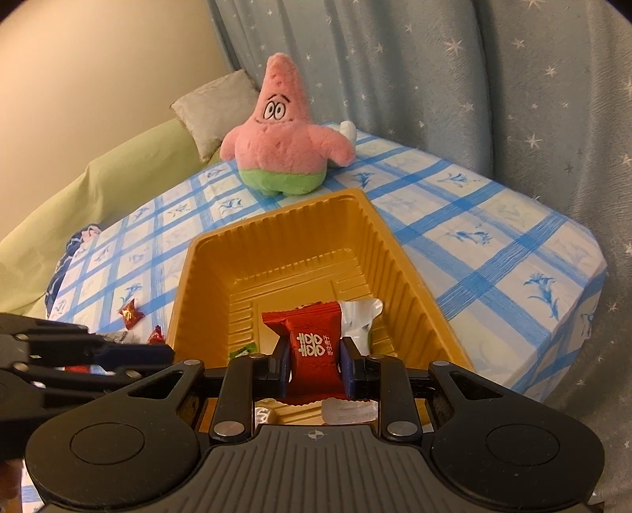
Depth estimate for pixel (396, 388), please. Reply in plain English. Answer: As far as I can tell, pixel (396, 388) is 7.5 centimetres from the camera.
Quick one: depth of pixel (323, 368)? Reply in plain English. Answer: Along the camera's viewing axis, pixel (323, 368) is 12.6 centimetres out.
Check: pixel (91, 157) nearer than 200 centimetres to camera? True or false? Answer: true
Estimate the distance that separates pixel (396, 388) and pixel (529, 313). Reply in plain English. Answer: The real-world distance between pixel (396, 388) and pixel (529, 313) is approximately 24.4 centimetres.
